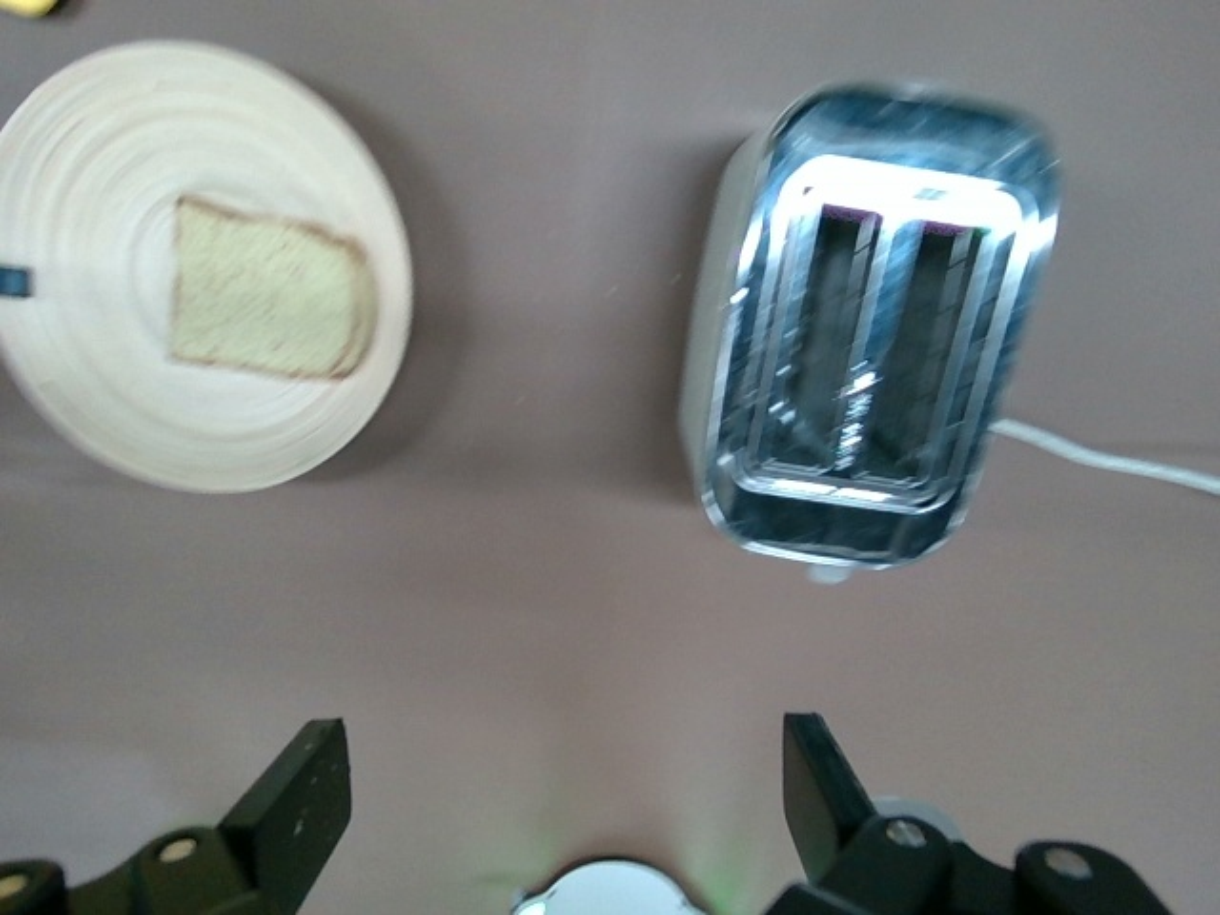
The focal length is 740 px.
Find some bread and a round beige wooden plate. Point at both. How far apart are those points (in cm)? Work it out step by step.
Bread: at (273, 294), depth: about 53.1 cm
Round beige wooden plate: at (149, 122), depth: about 50.7 cm
Offset in the image plane: about 13.7 cm
Depth offset = 53.1 - 50.7 = 2.4 cm
Total distance = sqrt(offset in the image plane^2 + depth offset^2) = sqrt(13.7^2 + 2.4^2) = 13.9 cm
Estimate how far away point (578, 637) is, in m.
0.632
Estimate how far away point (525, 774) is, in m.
0.672
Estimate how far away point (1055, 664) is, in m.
0.635
